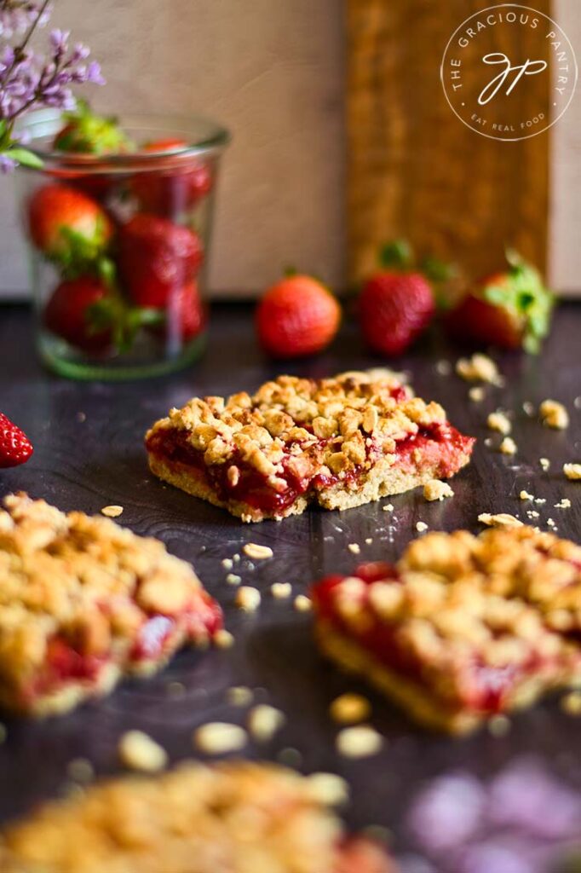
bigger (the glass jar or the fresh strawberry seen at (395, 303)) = glass jar
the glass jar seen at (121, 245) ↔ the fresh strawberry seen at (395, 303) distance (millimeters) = 105
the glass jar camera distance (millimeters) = 586
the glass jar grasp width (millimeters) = 64
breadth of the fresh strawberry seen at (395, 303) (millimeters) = 28
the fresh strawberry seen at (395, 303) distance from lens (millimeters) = 624
